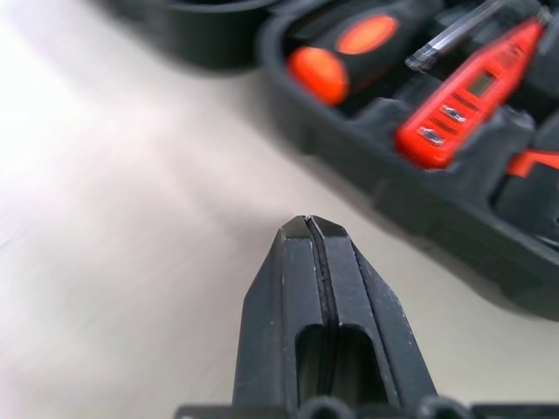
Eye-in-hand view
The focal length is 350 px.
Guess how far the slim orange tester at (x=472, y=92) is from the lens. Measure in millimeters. 115 millimeters
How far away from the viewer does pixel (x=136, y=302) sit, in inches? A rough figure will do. 4 inches
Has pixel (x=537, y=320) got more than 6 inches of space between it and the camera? no
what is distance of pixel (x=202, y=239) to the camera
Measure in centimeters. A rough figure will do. 11 centimeters
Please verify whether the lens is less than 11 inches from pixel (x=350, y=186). yes
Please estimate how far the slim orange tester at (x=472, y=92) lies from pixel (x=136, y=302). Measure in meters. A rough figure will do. 0.13 meters
